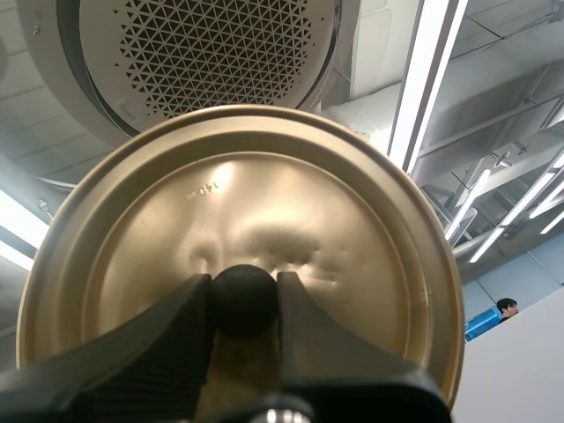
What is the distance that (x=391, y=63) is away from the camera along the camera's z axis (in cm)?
207.4

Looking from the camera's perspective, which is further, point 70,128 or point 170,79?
point 70,128

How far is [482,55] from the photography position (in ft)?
7.192

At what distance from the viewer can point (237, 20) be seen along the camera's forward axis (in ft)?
3.310

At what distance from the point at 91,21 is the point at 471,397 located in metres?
1.130

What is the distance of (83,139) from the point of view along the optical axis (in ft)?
7.800

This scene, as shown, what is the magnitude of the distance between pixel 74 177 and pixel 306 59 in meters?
2.162

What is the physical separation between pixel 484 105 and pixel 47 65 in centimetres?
225.1

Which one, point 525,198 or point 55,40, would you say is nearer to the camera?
point 55,40

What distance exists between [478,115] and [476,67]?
294 mm

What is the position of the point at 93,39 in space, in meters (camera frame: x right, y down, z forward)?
(-0.525, -0.463, 0.916)

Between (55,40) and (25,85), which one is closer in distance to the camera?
(55,40)

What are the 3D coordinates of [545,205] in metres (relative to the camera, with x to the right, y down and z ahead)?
(2.943, -0.055, 3.875)

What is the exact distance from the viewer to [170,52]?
100.2 cm

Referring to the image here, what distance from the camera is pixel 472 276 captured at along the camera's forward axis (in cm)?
482.1

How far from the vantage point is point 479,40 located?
232.1 centimetres

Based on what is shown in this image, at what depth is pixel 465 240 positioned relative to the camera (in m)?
4.686

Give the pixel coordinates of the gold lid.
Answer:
[291, 221]
